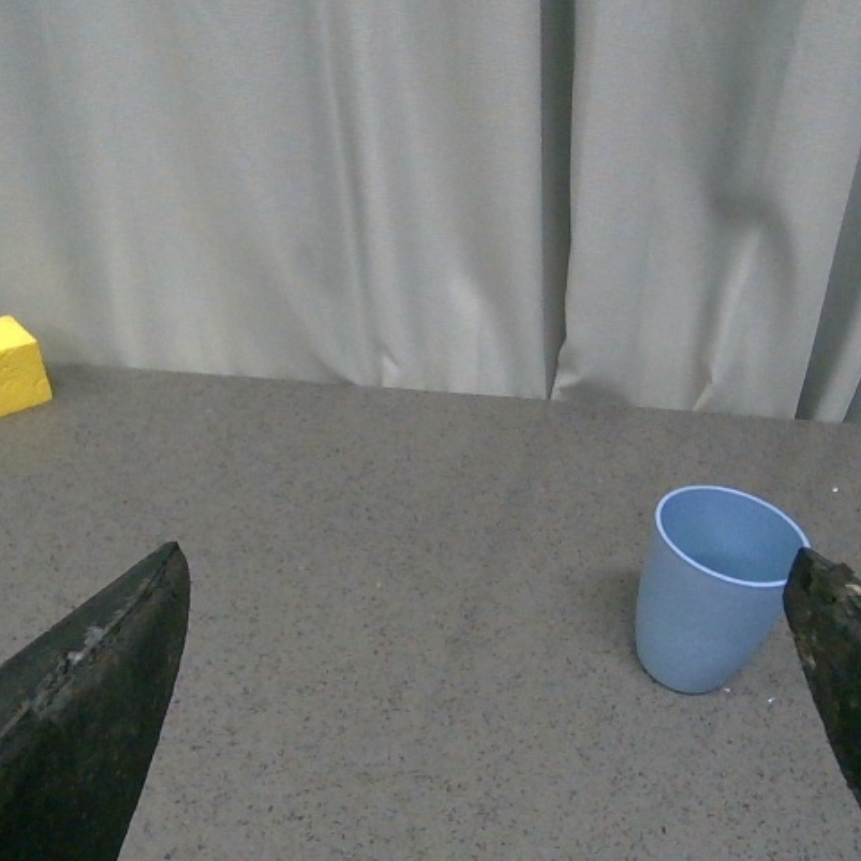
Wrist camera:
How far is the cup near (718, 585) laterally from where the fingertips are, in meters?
right 0.133 meters
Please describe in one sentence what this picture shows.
The picture shows a blue cup and part of a yellow block on a speckled grey surface in front of a pale grey curtain, with two dark gripper fingers at the edges.
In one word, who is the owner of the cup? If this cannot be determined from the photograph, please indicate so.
Unknown
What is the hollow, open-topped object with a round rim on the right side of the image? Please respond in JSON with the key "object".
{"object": "cup"}
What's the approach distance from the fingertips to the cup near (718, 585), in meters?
0.180 meters
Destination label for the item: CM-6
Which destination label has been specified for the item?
The label is CM-6.
